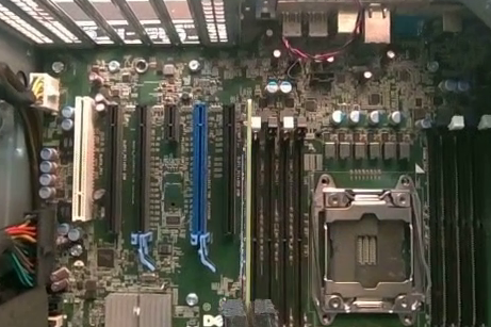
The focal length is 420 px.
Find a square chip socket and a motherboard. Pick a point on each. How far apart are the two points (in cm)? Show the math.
Square chip socket: pixel (370, 263), depth ~ 28.9 cm
Motherboard: pixel (322, 187), depth ~ 29.4 cm
Difference in the image plane ~ 6.1 cm
Depth difference = 29.4 - 28.9 = 0.5 cm
Distance = sqrt(difference in the image plane**2 + depth difference**2) = sqrt(6.1**2 + 0.5**2) = 6.1 cm
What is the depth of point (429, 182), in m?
0.293
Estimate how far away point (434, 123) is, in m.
0.292
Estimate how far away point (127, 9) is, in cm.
23.8
